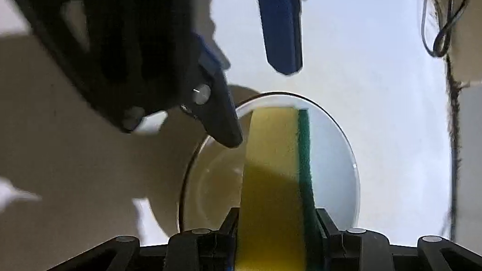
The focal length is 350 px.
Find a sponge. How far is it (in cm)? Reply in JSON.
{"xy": [277, 254], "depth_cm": 10.9}
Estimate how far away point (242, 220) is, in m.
0.119
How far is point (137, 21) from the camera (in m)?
0.096
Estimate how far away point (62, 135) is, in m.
0.165
